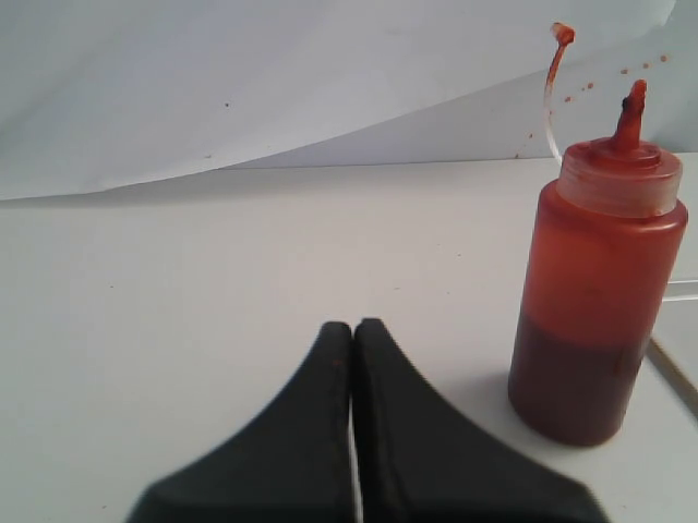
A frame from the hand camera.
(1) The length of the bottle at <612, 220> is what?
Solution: 17.2 centimetres
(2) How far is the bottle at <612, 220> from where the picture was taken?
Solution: 23.2 centimetres
